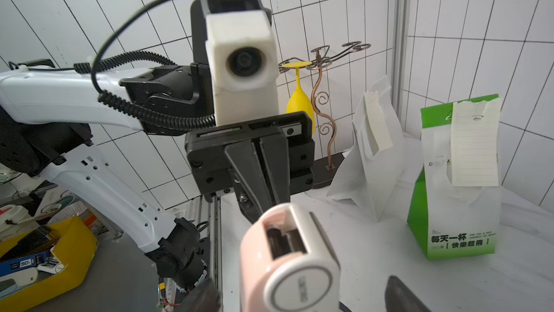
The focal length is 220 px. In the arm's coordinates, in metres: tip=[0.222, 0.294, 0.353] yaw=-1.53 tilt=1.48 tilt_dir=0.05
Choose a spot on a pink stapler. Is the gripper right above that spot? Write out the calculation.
Pink stapler: at (288, 259)
Spot straight below the gripper: (299, 289)
Gap right in the picture ≈ 0.003 m
Gap up in the picture ≈ -0.012 m, after correcting for the viewing angle (in raw pixels, the point is above the landing spot)
Picture right, in the arm's axes = (cos(yaw), sin(yaw)) = (cos(-1.53), sin(-1.53)) = (0.041, -0.999)
Picture up, in the arm's axes = (-sin(yaw), cos(yaw)) = (0.999, 0.041)
Move = gap right × picture right + gap up × picture up = 0.003 × (0.041, -0.999) + (-0.012) × (0.999, 0.041) = (-0.012, -0.003) m
New position = tip + move = (0.222, 0.294) + (-0.012, -0.003) = (0.210, 0.291) m
Length of the move = √((-0.012)² + (-0.003)²) = 0.012 m
Lined up (within 0.02 m)? 0.012 < 0.02, so yes
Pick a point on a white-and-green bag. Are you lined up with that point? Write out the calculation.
White-and-green bag: at (454, 215)
Spot straight below the gripper: (299, 289)
Gap right in the picture ≈ 0.245 m
Gap up in the picture ≈ 0.229 m
Picture right, in the arm's axes = (cos(yaw), sin(yaw)) = (cos(-1.53), sin(-1.53)) = (0.041, -0.999)
Picture up, in the arm's axes = (-sin(yaw), cos(yaw)) = (0.999, 0.041)
Move = gap right × picture right + gap up × picture up = 0.245 × (0.041, -0.999) + 0.229 × (0.999, 0.041) = (0.239, -0.235) m
New position = tip + move = (0.222, 0.294) + (0.239, -0.235) = (0.461, 0.059) m
Length of the move = √(0.239² + (-0.235)²) = 0.335 m
Lined up (within 0.02 m)? 0.335 ≥ 0.02, so no
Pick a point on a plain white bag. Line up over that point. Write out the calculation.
Plain white bag: at (370, 169)
Spot straight below the gripper: (299, 289)
Gap right in the picture ≈ 0.129 m
Gap up in the picture ≈ 0.345 m
Picture right, in the arm's axes = (cos(yaw), sin(yaw)) = (cos(-1.53), sin(-1.53)) = (0.041, -0.999)
Picture up, in the arm's axes = (-sin(yaw), cos(yaw)) = (0.999, 0.041)
Move = gap right × picture right + gap up × picture up = 0.129 × (0.041, -0.999) + 0.345 × (0.999, 0.041) = (0.350, -0.115) m
New position = tip + move = (0.222, 0.294) + (0.350, -0.115) = (0.572, 0.179) m
Length of the move = √(0.350² + (-0.115)²) = 0.368 m
Lined up already (within 0.02 m)? 0.368 ≥ 0.02, so no
